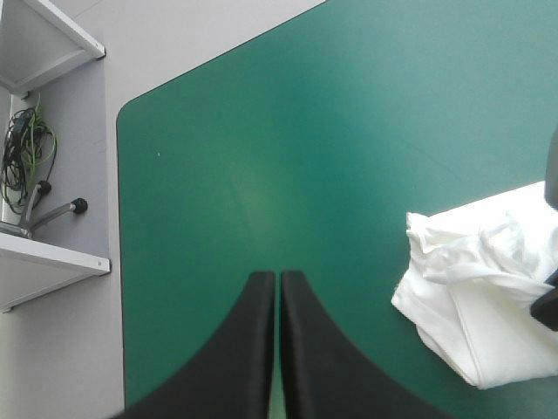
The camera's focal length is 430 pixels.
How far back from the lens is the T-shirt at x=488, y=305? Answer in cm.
Roughly 37.7 cm
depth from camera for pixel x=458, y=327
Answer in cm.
Roughly 37.4 cm
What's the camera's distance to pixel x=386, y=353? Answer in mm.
Roughly 401 mm
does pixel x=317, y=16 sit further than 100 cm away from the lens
No
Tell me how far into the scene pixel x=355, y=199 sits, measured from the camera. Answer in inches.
Roughly 18.4 in
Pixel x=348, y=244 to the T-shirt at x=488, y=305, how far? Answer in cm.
Roughly 13.9 cm
